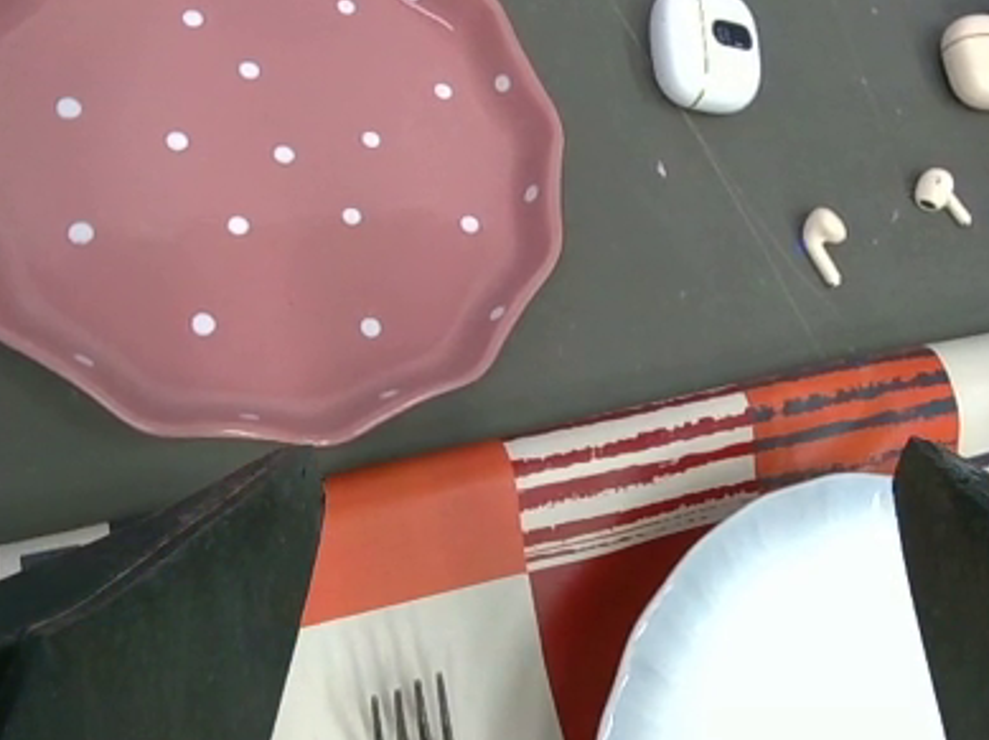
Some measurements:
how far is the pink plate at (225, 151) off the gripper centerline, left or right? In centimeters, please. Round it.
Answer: 12 cm to the left
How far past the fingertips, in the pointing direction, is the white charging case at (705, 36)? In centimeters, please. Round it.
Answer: 26 cm
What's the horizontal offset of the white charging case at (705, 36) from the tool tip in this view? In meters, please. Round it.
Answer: 0.04 m to the right
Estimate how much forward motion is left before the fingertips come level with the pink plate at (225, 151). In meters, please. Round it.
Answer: 0.17 m
